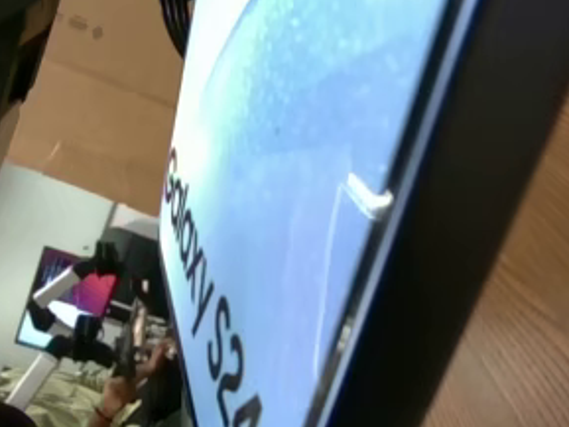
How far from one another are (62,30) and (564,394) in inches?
25.66

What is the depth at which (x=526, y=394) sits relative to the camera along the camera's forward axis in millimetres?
527

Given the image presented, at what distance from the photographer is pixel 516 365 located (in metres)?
0.550

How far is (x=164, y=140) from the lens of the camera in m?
0.819

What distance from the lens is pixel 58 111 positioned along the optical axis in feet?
2.596

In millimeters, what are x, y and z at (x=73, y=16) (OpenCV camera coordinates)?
(-251, -234, 755)

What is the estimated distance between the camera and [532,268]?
58.2 cm

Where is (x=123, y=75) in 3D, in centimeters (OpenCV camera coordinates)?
(-20.0, -17.0, 78.6)

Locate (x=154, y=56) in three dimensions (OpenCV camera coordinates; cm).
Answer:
(-16.0, -19.2, 78.4)

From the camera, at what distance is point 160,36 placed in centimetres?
77.6

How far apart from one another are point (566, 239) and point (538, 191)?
7.1 centimetres

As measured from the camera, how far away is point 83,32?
763 mm

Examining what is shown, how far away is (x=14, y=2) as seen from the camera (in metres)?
0.196

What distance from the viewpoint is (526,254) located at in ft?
1.954
